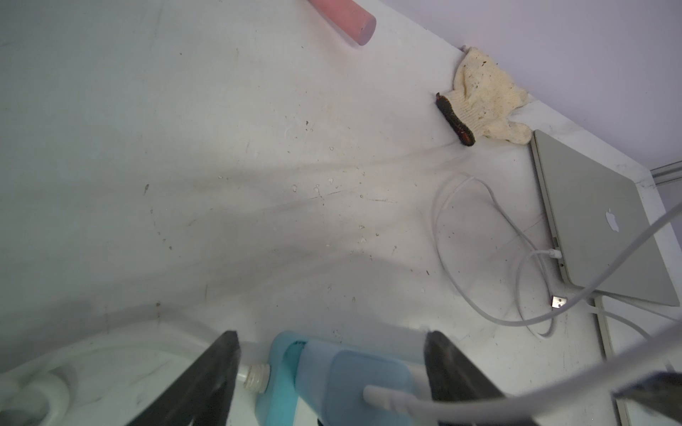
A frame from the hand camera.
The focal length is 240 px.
<question>Report the depth value at the spot at <578, 408>. Report lengths in cm. Leave out the unit.</question>
<answer>24.7</answer>
<question>What is the distance between the camera and the spot at <320, 119>, in cm? Leave out the unit.</question>
<answer>22.4</answer>
<question>Is the camera more than 29 cm away from the spot at <281, 306>?</question>
<answer>no</answer>
<question>From the camera's point of view, which is nearer: the spot at <426, 391> or the spot at <437, 289>?</question>
<answer>spot at <426, 391></answer>
<question>Distance of the spot at <264, 348> from the lens, in cm? Leave out the unit.</question>
<answer>15.4</answer>
<question>Please compute the straight-line distance between the spot at <426, 391> and the spot at <577, 189>. Report lengths in cm. Leave out the unit.</question>
<answer>42.7</answer>
<question>How far back from the lens is the spot at <577, 189>, in cm? Leave out the unit.</question>
<answer>36.2</answer>
<question>distance from the spot at <281, 306> to the spot at <264, 348>, in cm? Leave out the unit.</question>
<answer>2.5</answer>
